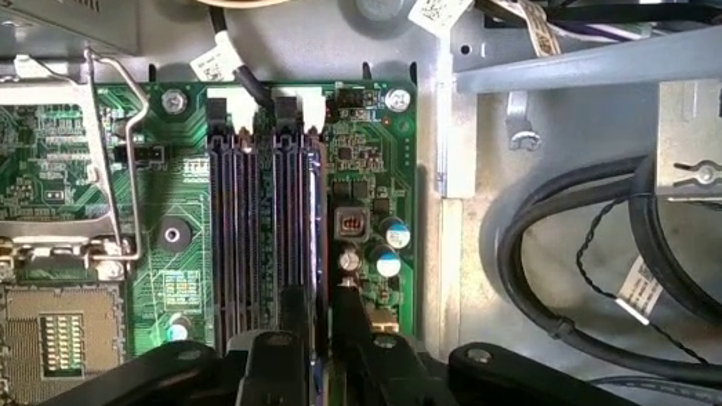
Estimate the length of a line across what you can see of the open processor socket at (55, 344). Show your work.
True size ≈ 4.1 cm
Opposite edges: (4, 346), (125, 343)
Apparent size = √((125 − 4)² + (346 − 343)²) = 121 px
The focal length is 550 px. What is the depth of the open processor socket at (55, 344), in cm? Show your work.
Depth = focal length × true size ÷ apparent size = 550 × 4.1 ÷ 121 = 18.6 cm
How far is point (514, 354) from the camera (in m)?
0.108
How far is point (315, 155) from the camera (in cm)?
16.4
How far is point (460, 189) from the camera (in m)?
0.185
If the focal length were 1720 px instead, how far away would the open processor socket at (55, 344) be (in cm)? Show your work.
Depth = focal length × true size ÷ apparent size = 1720 × 4.1 ÷ 121 = 58.3 cm
